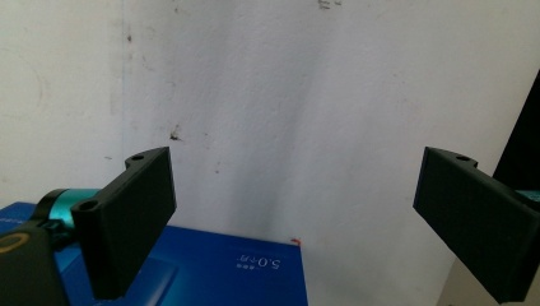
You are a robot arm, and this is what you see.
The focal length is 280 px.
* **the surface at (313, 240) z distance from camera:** 9 in
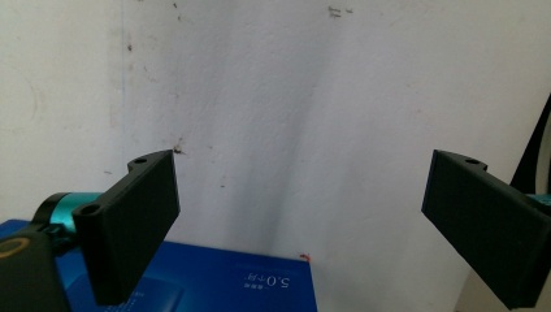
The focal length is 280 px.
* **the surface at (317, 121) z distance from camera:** 8 in
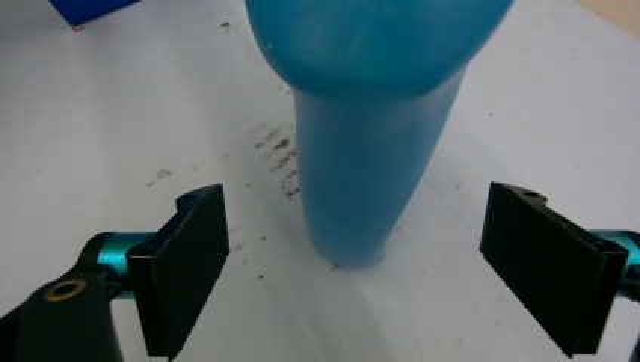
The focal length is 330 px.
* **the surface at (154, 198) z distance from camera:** 8 in
